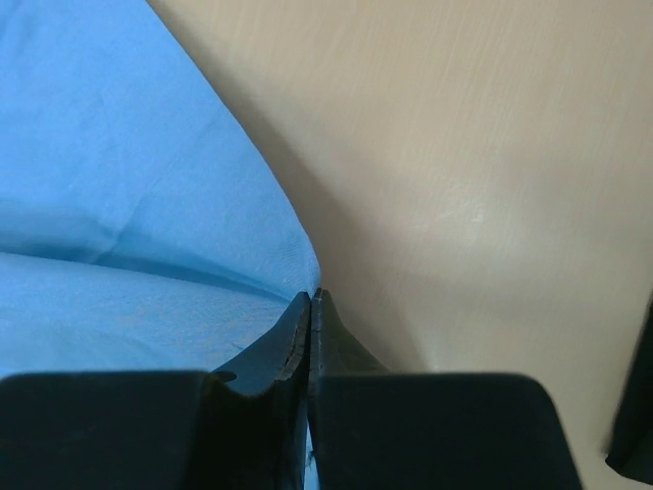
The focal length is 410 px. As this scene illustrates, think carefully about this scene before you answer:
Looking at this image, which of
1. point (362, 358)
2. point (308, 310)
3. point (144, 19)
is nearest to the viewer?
point (362, 358)

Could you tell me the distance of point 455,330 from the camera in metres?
0.201

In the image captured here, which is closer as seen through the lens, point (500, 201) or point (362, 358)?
point (362, 358)

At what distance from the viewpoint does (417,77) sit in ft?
0.602

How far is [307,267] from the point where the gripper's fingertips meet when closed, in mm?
25

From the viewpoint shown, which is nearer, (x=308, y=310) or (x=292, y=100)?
(x=308, y=310)

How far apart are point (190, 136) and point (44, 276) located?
93 millimetres

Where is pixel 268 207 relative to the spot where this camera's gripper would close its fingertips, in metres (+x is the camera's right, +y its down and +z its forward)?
(-0.020, -0.036, 0.024)

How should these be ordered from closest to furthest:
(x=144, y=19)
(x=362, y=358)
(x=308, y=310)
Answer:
1. (x=362, y=358)
2. (x=308, y=310)
3. (x=144, y=19)

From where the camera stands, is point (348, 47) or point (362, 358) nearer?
point (362, 358)

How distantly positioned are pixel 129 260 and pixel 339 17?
0.481 feet

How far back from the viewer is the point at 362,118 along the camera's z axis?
18.9 cm

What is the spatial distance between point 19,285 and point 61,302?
0.068 ft

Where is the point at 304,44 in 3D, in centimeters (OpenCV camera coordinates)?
(-1.1, -9.4, 18.5)

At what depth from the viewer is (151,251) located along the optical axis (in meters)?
0.180

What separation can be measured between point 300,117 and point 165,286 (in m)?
0.099

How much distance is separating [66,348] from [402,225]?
0.172 meters

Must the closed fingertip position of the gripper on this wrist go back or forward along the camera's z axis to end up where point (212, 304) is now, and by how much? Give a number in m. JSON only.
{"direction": "forward", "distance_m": 0.030}

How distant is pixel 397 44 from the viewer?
0.182 metres

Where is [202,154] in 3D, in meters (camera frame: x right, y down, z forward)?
(-0.054, -0.040, 0.174)

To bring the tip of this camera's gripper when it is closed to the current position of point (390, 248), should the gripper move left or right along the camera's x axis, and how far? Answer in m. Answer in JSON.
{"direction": "right", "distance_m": 0.035}

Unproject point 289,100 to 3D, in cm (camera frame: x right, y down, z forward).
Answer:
(-1.9, -7.0, 19.0)

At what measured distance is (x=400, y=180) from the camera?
19.2 centimetres

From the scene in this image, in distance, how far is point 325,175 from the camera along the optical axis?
0.194 meters

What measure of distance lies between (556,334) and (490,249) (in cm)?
5.4

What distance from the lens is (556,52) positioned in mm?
177

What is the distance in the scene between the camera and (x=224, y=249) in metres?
0.175
